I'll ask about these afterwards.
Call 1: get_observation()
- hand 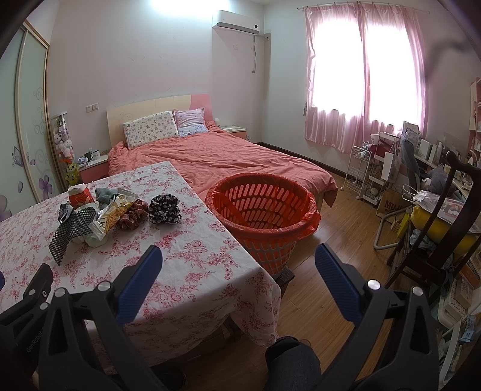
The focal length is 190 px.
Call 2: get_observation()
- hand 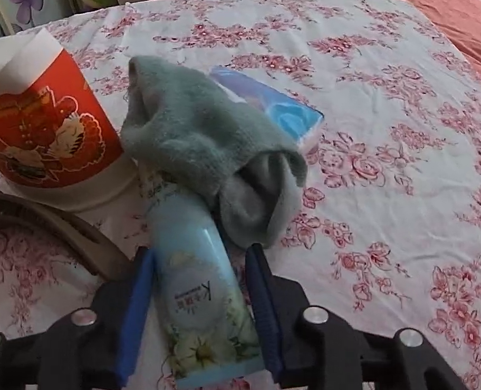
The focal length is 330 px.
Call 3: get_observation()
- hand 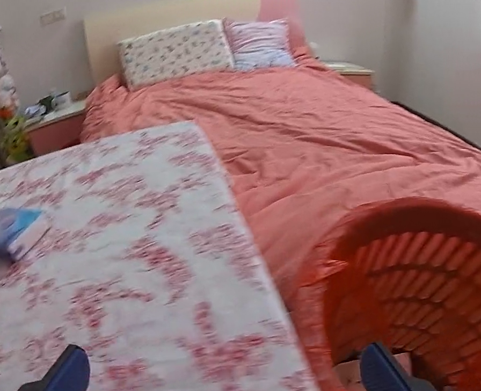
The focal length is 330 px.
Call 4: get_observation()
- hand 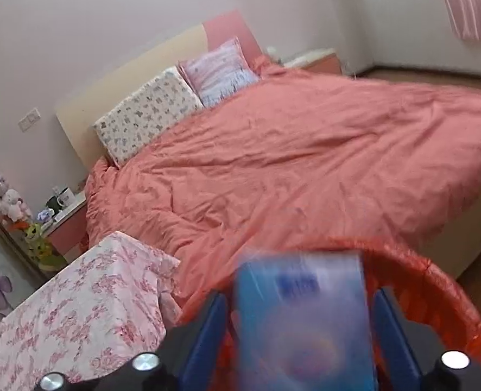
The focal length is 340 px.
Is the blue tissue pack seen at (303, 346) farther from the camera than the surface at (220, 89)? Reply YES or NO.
NO
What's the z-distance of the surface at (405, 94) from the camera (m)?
The depth is 1.08 metres.
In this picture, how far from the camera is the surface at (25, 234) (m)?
About 2.05 metres.
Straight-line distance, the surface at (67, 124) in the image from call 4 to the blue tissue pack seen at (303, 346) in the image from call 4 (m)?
About 2.38 metres.
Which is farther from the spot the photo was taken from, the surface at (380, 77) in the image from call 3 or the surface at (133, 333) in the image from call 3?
The surface at (380, 77) in the image from call 3 is more distant.
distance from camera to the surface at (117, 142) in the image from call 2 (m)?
Depth: 0.14 metres.
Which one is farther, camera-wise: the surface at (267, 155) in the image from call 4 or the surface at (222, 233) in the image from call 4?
The surface at (267, 155) in the image from call 4, by depth.
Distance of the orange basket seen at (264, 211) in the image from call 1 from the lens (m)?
Its depth is about 0.63 metres.
